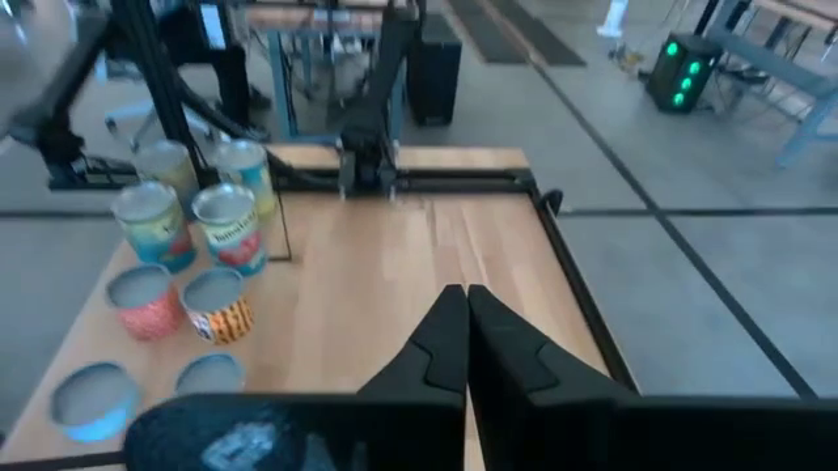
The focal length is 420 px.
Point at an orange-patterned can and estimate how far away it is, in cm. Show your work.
Location: (219, 312)
Opposite edges: (203, 272), (236, 338)
Apparent size = √((236 − 203)² + (338 − 272)²) = 74 px
Physical size ≈ 8.2 cm
Depth = focal length × physical size ÷ apparent size = 420 × 8.2 ÷ 74 = 46.5 cm
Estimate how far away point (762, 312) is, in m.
1.878
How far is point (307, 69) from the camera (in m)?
2.718
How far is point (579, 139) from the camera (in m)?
2.950
